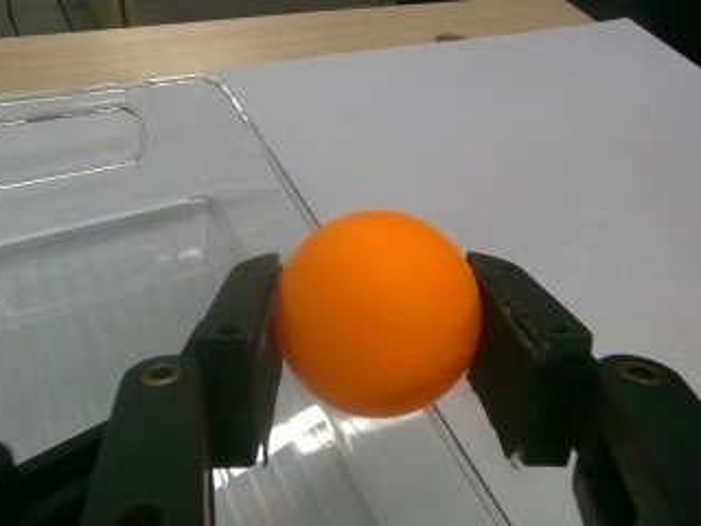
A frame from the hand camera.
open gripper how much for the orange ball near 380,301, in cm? roughly 3.4 cm
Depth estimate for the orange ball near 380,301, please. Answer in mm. 70 mm or so.
